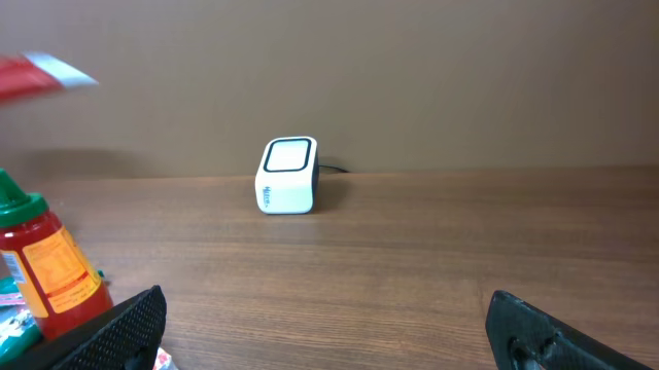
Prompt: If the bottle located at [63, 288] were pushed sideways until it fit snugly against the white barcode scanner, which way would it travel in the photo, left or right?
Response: right

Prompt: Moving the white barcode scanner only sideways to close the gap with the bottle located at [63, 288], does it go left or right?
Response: left

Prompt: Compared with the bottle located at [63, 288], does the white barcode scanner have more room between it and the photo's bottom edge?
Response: yes

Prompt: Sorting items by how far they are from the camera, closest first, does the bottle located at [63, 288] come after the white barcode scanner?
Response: no

